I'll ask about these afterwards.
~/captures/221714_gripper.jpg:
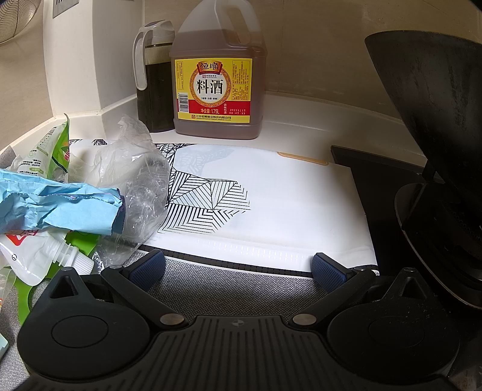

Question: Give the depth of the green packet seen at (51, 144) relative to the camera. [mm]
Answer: 135

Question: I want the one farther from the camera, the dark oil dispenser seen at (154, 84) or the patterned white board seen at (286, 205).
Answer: dark oil dispenser

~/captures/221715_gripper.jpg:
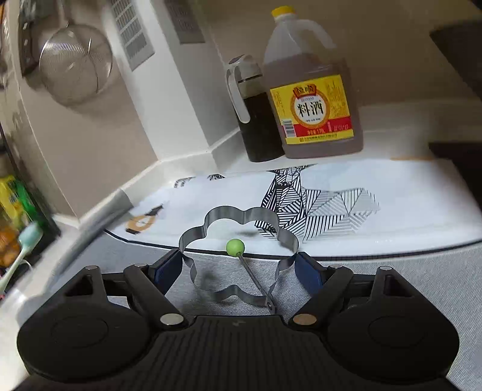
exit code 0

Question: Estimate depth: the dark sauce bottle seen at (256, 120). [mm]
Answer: 362

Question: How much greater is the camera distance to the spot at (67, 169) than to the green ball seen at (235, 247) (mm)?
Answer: 126

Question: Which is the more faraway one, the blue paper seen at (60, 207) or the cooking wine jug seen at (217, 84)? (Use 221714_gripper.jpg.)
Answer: cooking wine jug

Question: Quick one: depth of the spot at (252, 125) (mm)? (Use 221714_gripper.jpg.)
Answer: 322

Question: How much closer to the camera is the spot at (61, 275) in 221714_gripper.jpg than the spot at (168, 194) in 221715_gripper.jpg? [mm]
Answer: 319

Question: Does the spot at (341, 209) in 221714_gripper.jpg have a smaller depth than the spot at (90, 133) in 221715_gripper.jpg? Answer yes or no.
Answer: Yes

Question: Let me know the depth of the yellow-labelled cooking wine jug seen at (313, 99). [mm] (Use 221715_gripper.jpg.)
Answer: 290

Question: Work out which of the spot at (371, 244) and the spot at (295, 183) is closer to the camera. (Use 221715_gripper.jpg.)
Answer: spot at (371, 244)

